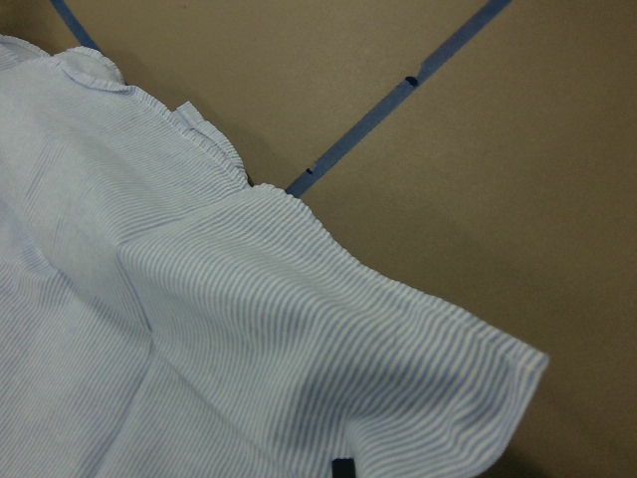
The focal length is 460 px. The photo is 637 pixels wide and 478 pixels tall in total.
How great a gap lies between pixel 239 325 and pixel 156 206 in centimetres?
9.1

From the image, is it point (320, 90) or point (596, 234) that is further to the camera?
point (320, 90)

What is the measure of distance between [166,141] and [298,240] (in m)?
0.130

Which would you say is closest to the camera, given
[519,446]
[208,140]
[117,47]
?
[519,446]

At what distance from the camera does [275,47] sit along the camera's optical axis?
0.968 feet

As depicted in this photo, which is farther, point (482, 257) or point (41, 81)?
point (41, 81)

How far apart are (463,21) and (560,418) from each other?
0.205 meters

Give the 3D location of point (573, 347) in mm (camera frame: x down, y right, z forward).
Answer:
(44, 102, 185)

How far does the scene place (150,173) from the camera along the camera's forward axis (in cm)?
24.7

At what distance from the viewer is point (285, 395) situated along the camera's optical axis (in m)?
0.152

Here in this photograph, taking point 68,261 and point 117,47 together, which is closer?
point 68,261

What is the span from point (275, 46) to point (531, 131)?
0.547ft

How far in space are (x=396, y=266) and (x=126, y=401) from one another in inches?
5.64

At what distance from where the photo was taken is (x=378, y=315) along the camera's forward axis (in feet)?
0.488

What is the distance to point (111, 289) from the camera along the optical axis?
220mm

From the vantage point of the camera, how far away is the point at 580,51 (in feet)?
0.741

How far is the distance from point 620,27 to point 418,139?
0.360ft

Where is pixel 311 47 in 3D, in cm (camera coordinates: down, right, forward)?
(-11.8, -0.5, 28.5)

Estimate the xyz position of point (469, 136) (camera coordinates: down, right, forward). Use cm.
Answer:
(-5.0, 7.5, 23.0)

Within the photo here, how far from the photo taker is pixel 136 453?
20.9 centimetres

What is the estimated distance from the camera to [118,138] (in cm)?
26.6

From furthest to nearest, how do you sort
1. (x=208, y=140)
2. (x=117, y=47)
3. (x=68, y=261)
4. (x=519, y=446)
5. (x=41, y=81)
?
(x=117, y=47) > (x=41, y=81) > (x=208, y=140) > (x=68, y=261) > (x=519, y=446)

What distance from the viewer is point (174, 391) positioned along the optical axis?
0.209 meters
